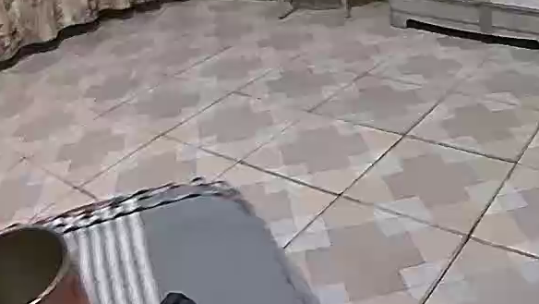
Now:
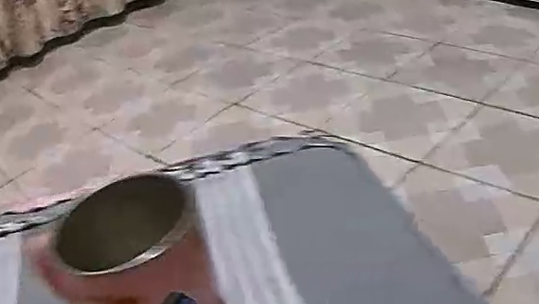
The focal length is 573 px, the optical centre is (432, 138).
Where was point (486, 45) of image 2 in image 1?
[412, 76]
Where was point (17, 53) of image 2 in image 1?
out of view
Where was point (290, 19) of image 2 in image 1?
[219, 48]
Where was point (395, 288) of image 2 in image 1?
out of view
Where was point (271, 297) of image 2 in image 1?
out of view
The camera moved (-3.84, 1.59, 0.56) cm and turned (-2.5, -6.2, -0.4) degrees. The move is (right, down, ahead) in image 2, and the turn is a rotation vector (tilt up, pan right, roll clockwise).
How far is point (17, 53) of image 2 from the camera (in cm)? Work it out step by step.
Same point in image 1: out of view, so can't triangulate
Depth ≈ 187.2 cm
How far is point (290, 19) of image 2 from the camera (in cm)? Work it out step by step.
Same point in image 1: (219, 48)
Lens distortion: too large to triangulate
Depth ≈ 207.7 cm
